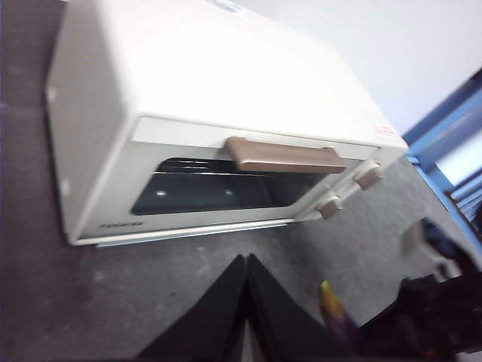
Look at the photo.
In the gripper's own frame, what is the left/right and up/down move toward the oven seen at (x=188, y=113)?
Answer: left 1.6 inches, up 1.3 inches
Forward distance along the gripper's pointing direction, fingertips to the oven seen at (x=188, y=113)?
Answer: 5.1 inches
